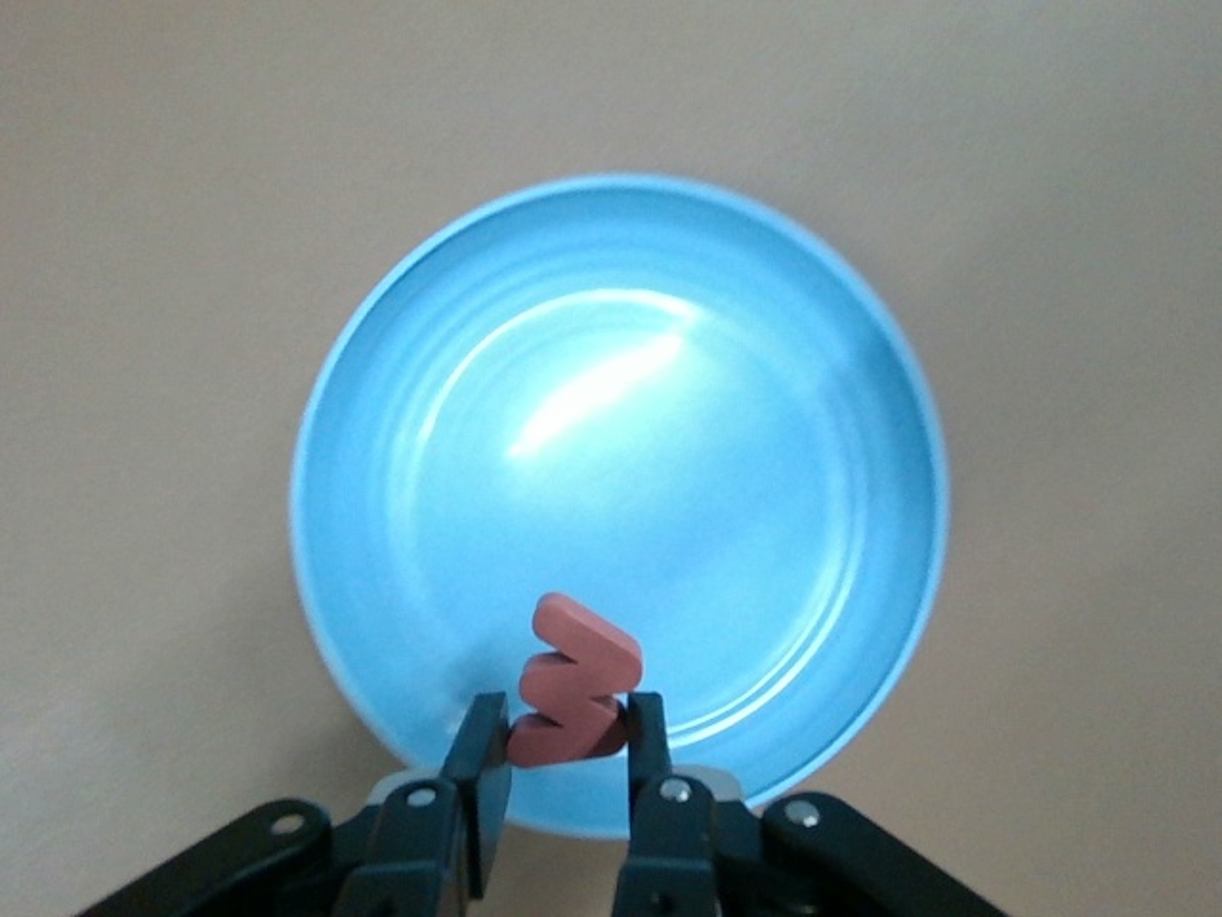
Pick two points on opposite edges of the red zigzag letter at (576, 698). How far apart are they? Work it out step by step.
Real size: about 3.2 cm
Edge pixels: (562, 762), (595, 613)
Size in pixels = sqrt((595 - 562)^2 + (762 - 613)^2) = 153 px
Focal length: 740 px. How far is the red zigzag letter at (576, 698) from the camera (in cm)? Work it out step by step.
Distance from the camera = focal length * real size / size in pixels = 740 * 3.2 / 153 = 15.5 cm
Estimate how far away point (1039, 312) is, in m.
0.264
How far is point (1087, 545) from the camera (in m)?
0.265
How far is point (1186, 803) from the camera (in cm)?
26.9
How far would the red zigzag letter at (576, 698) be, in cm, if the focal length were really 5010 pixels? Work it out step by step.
Distance from the camera = focal length * real size / size in pixels = 5010 * 3.2 / 153 = 104.8 cm
